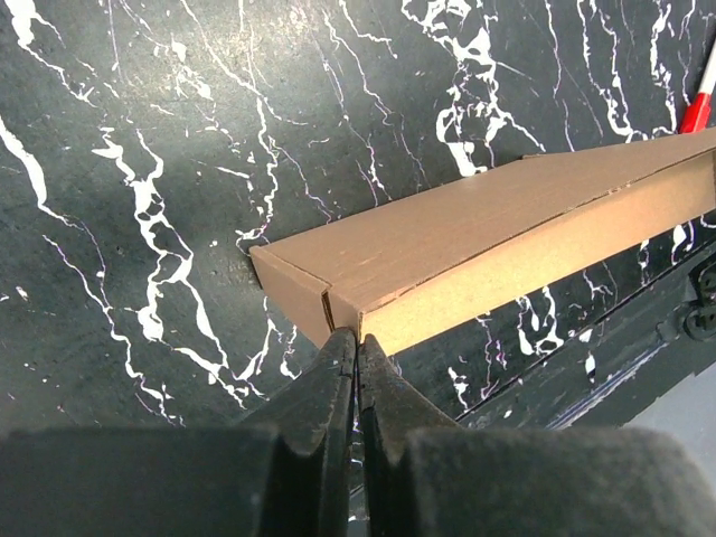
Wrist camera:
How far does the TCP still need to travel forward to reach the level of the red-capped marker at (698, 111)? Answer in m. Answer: Roughly 0.262 meters.
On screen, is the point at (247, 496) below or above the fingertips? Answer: Below.
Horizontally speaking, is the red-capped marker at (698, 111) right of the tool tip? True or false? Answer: true
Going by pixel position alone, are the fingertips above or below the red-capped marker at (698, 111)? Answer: Below.
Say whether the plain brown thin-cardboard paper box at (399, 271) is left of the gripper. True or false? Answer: false
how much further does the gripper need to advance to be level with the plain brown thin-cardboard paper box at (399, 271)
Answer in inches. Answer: 1.0 inches.
